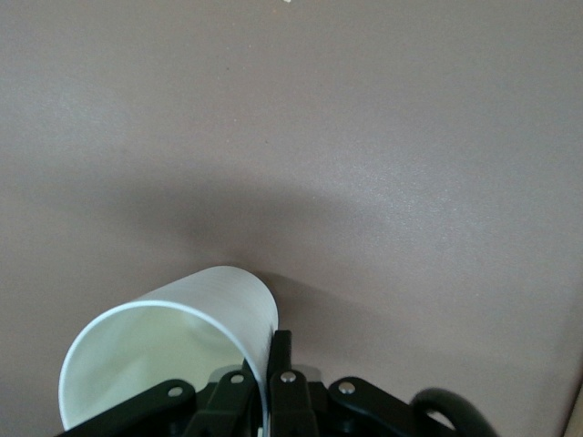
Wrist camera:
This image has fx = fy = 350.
**Point (x=390, y=188) to point (x=129, y=337), how far? [centimetres] Format: JSON**
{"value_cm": 15.4}

**From the camera's point of view, which is nearer: point (x=201, y=283) or point (x=314, y=382)? Format: JSON**
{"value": "point (x=314, y=382)"}

**For this image, determine the depth of point (x=390, y=188). [centimetres] Format: JSON**
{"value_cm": 20.1}

**For this image, determine the depth of point (x=289, y=268). [centimetres] Format: JSON**
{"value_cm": 20.7}

